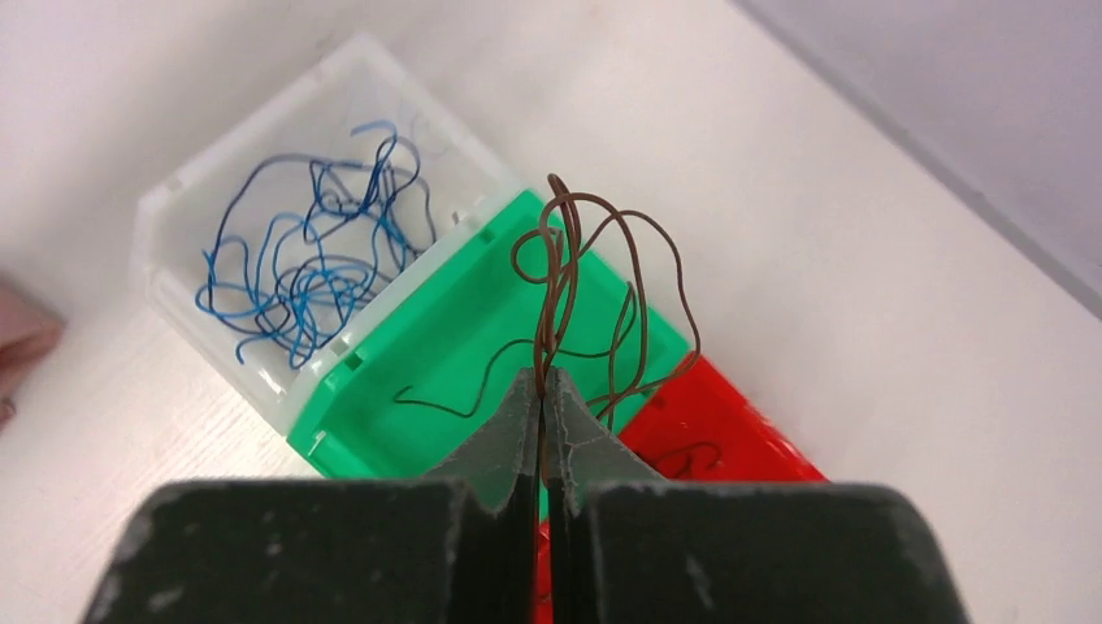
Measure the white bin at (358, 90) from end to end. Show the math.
Actual size ≈ 18.1 cm
Edges: (189, 341), (426, 94)
Apparent size = sqrt((426 - 189)^2 + (341 - 94)^2) = 342 px
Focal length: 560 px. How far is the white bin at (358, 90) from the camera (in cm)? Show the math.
Depth = focal length * actual size / apparent size = 560 * 18.1 / 342 = 29.6 cm
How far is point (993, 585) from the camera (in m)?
0.382
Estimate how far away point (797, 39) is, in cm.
43.6
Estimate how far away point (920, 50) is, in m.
0.396
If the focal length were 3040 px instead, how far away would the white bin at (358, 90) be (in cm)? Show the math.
Depth = focal length * actual size / apparent size = 3040 * 18.1 / 342 = 160.9 cm
